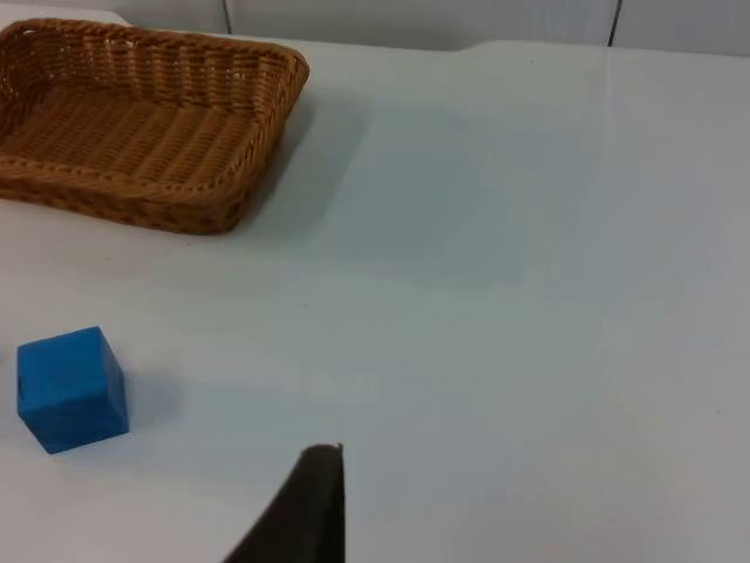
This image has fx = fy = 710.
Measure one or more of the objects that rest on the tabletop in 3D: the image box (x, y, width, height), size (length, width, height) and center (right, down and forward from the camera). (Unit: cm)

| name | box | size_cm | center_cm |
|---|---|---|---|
| blue cube | [18, 327, 111, 127] | [5.1, 5.0, 4.8] | [-18.0, 6.8, 43.5] |

